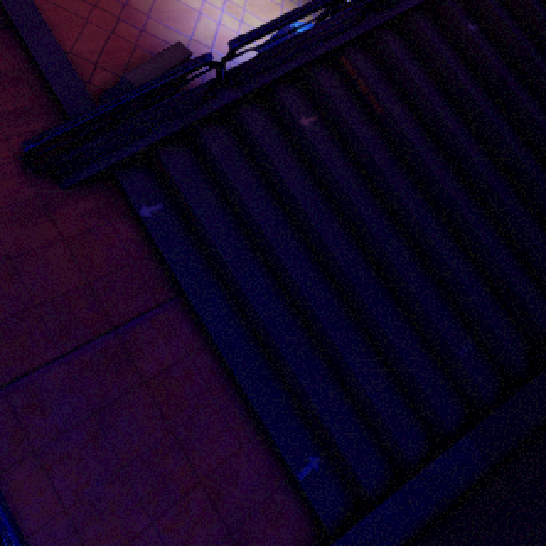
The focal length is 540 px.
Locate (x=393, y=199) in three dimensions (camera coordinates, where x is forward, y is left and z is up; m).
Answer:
(8.38, -1.93, 1.20)

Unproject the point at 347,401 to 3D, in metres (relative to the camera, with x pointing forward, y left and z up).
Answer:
(8.13, -1.12, -1.80)

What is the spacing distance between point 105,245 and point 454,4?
717 cm

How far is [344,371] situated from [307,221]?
2256 millimetres

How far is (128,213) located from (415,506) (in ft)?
18.5

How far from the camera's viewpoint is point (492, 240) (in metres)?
8.38

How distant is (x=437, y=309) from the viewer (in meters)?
8.20

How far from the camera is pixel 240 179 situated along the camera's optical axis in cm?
825

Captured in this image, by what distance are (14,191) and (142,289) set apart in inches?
84.5

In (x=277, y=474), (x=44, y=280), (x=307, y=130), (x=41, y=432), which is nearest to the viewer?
(x=41, y=432)

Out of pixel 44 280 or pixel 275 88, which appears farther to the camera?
pixel 275 88

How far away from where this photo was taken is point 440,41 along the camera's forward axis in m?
8.77

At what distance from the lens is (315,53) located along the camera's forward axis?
829 centimetres

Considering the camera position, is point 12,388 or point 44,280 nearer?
point 12,388

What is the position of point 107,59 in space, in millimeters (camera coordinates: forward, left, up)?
(8931, 2811, 3661)

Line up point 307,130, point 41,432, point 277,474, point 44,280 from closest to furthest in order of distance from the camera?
1. point 41,432
2. point 44,280
3. point 277,474
4. point 307,130

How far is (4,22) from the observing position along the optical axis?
826 cm

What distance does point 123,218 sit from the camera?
804cm

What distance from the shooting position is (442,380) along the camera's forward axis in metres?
8.19

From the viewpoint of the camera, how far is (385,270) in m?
8.31

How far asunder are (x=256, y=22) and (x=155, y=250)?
631cm

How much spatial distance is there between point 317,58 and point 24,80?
4532 millimetres
